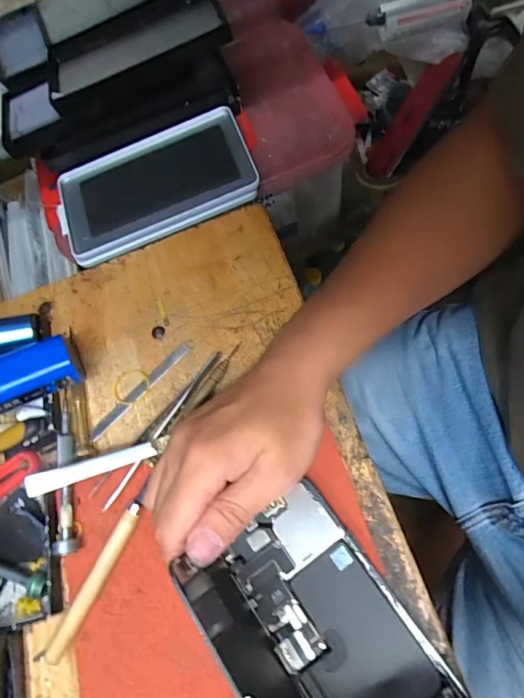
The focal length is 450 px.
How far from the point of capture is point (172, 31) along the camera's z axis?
1.401 ft

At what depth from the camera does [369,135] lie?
573 millimetres

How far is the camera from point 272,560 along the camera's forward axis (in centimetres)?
27.8

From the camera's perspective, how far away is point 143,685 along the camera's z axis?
0.274 m

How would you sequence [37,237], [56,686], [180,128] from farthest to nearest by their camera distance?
[37,237], [180,128], [56,686]

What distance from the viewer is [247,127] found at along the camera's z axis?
437 mm

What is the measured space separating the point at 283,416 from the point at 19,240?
41.4cm

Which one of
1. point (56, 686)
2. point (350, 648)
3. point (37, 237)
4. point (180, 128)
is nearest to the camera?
point (350, 648)

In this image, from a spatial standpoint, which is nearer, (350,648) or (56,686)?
(350,648)

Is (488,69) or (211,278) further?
(488,69)

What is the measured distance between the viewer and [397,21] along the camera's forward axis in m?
0.484

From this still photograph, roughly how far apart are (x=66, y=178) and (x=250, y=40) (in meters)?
0.234

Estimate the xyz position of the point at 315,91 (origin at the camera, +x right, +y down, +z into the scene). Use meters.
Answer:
(0.053, -0.259, 0.447)

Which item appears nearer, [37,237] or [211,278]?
[211,278]

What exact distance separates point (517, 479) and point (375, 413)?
151 millimetres

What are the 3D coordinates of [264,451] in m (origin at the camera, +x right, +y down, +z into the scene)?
(0.001, 0.057, 0.246)

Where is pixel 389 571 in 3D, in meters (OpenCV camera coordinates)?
(0.079, 0.139, 0.277)

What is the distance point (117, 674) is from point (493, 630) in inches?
14.67

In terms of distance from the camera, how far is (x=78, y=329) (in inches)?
14.50

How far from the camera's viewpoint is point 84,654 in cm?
28.6

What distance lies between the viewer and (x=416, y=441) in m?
0.486

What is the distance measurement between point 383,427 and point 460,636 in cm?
23.0

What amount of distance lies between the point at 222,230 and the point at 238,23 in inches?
10.34
